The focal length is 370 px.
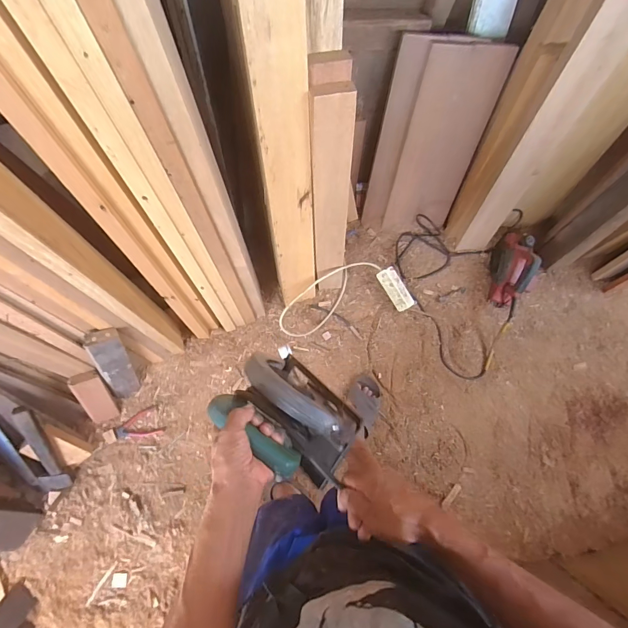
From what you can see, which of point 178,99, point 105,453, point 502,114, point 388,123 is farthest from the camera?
point 105,453

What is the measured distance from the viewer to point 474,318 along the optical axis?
4.227ft

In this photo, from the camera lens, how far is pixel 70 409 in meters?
1.145

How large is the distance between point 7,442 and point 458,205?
1531mm

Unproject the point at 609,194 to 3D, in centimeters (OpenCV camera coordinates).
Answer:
(85.4, -34.5, 105.7)

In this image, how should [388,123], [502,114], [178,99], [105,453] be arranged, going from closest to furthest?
[178,99] → [502,114] → [388,123] → [105,453]

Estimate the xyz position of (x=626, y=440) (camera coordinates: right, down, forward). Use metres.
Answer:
(1.105, 0.448, 1.296)

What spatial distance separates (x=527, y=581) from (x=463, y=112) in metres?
1.065

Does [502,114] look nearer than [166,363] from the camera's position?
Yes

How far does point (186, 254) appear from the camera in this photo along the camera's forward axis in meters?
0.840

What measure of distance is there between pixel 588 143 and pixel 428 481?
111.4 centimetres

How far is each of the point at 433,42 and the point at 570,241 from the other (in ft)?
2.496

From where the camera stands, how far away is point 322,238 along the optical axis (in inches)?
40.85

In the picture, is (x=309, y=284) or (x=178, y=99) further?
(x=309, y=284)

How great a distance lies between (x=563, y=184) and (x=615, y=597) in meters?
1.243

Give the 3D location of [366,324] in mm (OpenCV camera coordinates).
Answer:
(183, 37, 1285)

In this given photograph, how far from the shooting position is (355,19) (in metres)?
0.940

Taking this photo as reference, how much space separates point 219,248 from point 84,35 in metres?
0.467

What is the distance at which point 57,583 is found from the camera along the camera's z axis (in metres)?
1.074

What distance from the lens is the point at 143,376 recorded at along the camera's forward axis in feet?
3.958

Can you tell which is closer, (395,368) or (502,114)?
(502,114)

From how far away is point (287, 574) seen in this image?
0.495m

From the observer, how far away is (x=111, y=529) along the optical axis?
1127 mm
